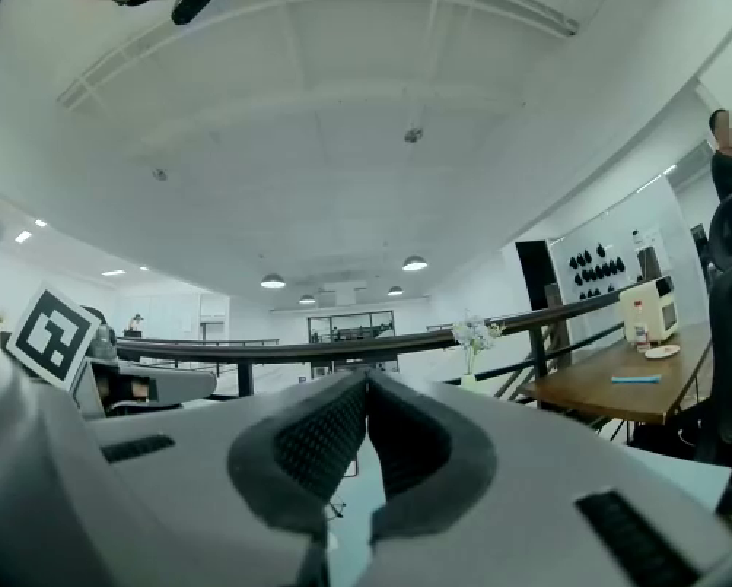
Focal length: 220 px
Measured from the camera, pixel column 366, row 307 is 258 in away.
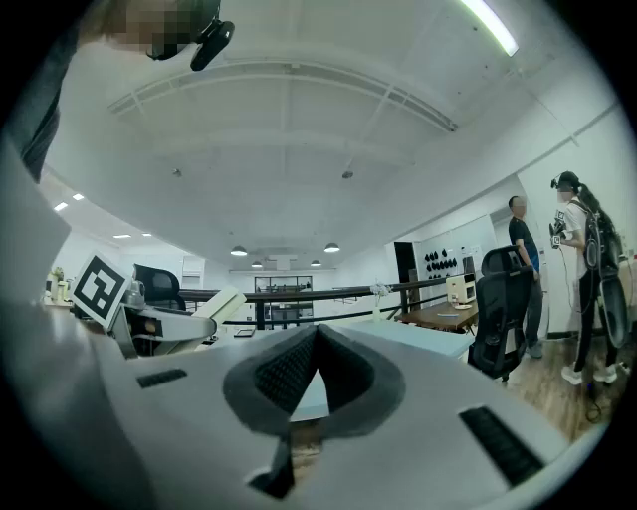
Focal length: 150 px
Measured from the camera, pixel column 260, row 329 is 40 in away.
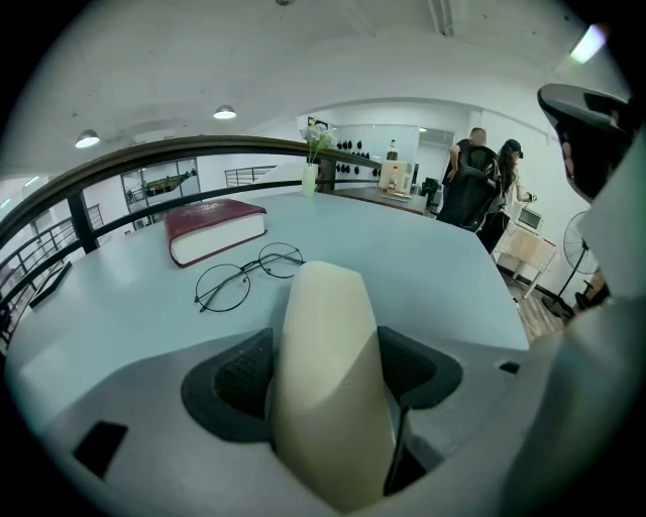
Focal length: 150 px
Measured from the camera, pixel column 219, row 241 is 8 in away.
